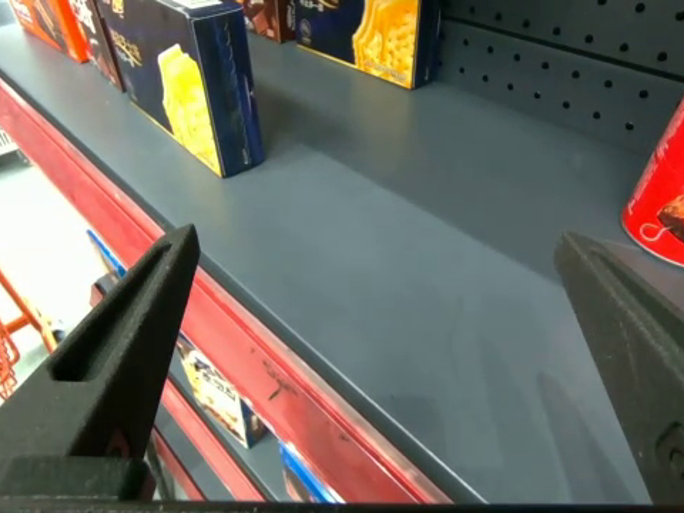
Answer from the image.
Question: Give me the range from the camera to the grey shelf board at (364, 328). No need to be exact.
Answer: Relative to the camera, the grey shelf board at (364, 328) sits at a depth of 23 centimetres.

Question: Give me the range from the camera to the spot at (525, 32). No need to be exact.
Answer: Relative to the camera, the spot at (525, 32) sits at a depth of 40 centimetres.

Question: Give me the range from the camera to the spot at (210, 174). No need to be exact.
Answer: Relative to the camera, the spot at (210, 174) sits at a depth of 33 centimetres.

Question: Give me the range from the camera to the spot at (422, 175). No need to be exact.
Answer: Relative to the camera, the spot at (422, 175) sits at a depth of 32 centimetres.

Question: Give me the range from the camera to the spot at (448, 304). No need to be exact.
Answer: Relative to the camera, the spot at (448, 304) sits at a depth of 24 centimetres.

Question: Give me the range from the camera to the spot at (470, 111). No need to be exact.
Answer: Relative to the camera, the spot at (470, 111) sits at a depth of 39 centimetres.

